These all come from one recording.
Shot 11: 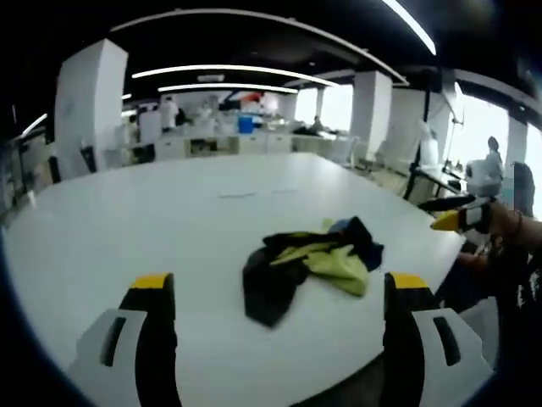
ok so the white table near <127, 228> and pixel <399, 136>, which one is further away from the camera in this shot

pixel <399, 136>

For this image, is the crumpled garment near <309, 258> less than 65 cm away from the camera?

Yes

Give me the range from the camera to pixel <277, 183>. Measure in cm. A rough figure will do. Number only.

72

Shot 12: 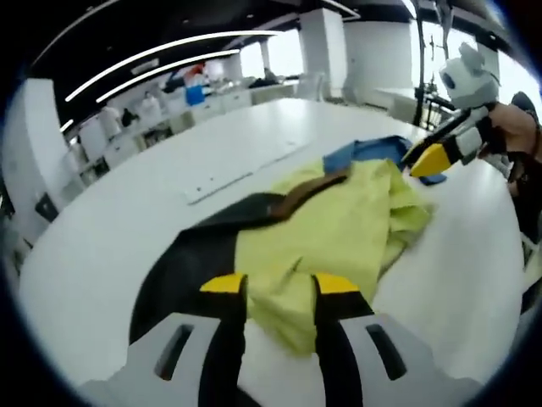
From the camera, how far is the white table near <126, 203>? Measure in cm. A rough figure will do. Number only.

32

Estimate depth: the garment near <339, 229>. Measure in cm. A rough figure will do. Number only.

20

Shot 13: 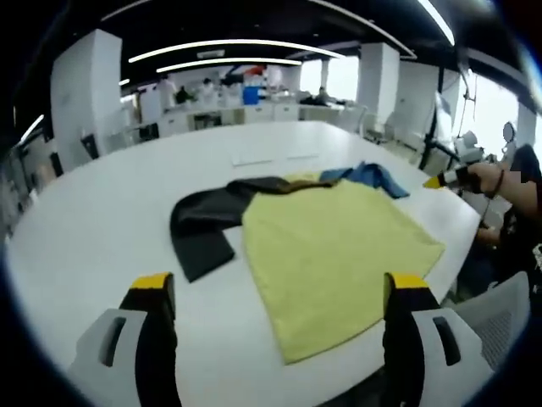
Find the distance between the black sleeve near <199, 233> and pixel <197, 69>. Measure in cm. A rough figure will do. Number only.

685

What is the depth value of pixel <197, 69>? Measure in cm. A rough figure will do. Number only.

463

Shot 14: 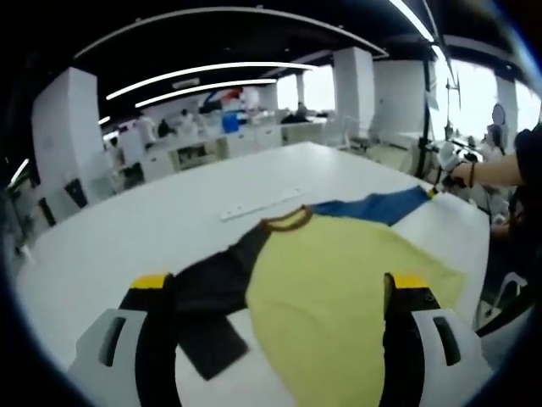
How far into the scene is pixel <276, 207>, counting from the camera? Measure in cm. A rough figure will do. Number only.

50

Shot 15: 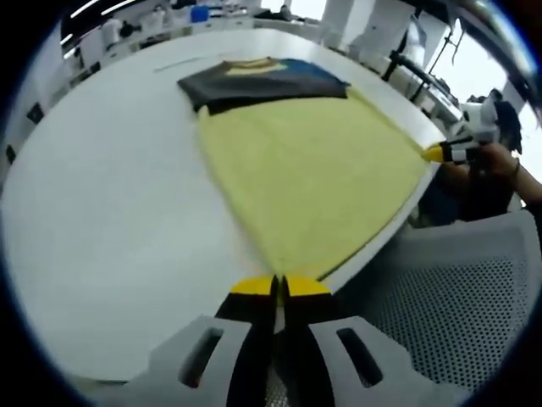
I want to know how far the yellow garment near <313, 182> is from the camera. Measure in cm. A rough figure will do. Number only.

17

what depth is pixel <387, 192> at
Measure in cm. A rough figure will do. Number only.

19

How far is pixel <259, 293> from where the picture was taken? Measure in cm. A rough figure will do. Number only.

9

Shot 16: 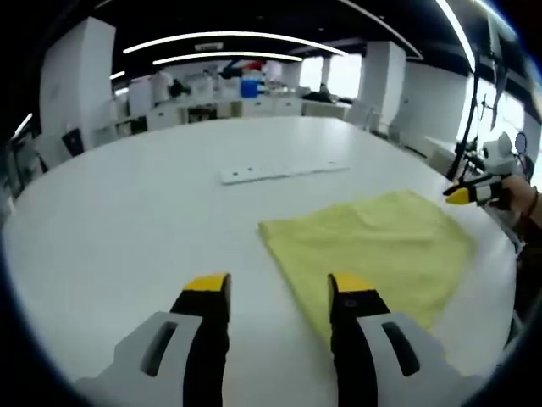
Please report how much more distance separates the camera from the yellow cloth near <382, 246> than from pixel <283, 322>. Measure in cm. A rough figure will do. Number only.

7

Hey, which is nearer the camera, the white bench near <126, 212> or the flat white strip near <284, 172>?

white bench

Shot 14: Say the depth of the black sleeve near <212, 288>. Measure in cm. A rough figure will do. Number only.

27

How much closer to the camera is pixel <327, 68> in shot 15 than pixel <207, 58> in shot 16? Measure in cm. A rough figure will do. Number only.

410

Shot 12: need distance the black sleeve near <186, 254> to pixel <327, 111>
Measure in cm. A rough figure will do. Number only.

70

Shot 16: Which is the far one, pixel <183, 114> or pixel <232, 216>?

pixel <183, 114>

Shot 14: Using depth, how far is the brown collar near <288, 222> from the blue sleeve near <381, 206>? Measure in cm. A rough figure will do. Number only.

26

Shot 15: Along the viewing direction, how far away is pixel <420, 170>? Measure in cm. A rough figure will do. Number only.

24

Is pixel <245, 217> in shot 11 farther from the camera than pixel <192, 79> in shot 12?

No

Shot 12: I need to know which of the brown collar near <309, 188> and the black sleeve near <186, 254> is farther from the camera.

brown collar

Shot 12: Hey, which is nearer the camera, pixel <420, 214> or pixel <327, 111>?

pixel <420, 214>

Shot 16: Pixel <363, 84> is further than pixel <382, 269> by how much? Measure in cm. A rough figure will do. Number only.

333

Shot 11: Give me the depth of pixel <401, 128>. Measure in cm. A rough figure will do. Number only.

369

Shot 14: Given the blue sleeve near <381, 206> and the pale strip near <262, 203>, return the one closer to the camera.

blue sleeve

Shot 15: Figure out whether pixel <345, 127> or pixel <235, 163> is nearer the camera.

pixel <235, 163>

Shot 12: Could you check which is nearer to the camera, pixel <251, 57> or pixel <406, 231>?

pixel <406, 231>

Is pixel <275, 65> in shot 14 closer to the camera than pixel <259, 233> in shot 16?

No

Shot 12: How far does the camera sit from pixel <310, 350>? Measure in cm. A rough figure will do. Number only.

11

